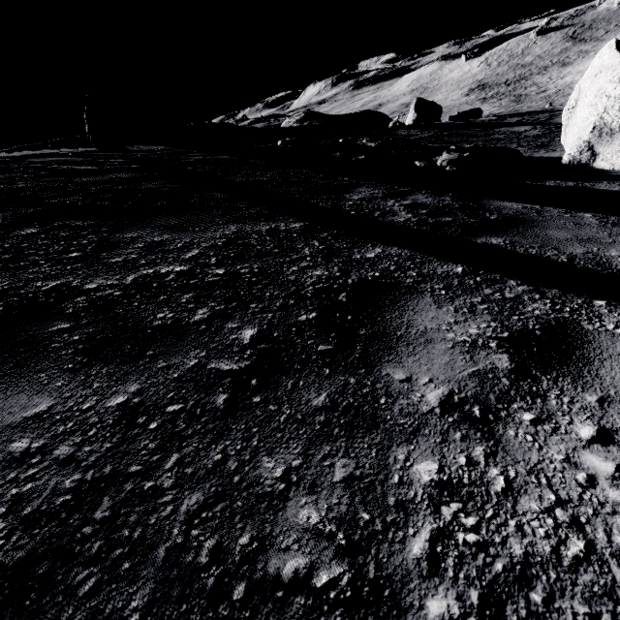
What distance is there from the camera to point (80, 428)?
1.16m

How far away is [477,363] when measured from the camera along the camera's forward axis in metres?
1.56

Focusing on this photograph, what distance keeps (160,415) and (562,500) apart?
1419mm

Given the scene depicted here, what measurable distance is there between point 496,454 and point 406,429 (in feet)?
1.03

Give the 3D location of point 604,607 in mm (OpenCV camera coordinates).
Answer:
(715, 724, 753)

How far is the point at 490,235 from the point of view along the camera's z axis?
3.32m

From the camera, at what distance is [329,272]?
2.47 metres

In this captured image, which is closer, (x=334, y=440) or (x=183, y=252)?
(x=334, y=440)

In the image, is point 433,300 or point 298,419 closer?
point 298,419

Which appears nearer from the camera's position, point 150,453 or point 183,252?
point 150,453

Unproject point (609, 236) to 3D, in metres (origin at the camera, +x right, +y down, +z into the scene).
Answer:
(3.21, -0.78, 3.32)

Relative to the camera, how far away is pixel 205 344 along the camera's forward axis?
1.62 metres

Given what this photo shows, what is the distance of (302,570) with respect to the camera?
0.83 m

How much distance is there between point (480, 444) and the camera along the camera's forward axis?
3.81 feet

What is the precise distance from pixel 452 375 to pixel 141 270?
7.27 feet

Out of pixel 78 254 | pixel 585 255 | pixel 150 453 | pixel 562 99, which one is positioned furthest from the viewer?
pixel 562 99

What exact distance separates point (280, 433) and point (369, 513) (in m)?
0.41

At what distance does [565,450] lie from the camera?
3.67 feet

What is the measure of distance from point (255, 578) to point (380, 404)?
2.45 ft

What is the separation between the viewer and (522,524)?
0.92 meters

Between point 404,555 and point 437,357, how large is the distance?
3.08 ft

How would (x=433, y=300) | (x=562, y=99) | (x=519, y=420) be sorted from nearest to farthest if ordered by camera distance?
(x=519, y=420) → (x=433, y=300) → (x=562, y=99)

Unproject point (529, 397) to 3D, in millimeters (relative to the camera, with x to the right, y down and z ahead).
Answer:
(959, 383, 1354)
